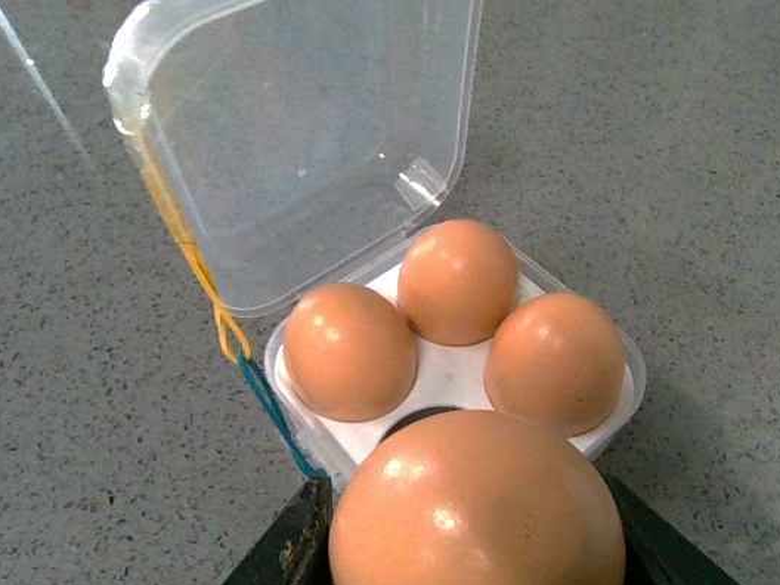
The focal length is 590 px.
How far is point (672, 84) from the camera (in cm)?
33.5
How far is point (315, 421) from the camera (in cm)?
18.2
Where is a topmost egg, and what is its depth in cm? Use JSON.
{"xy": [458, 281], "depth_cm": 18.5}
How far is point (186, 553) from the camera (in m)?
0.193
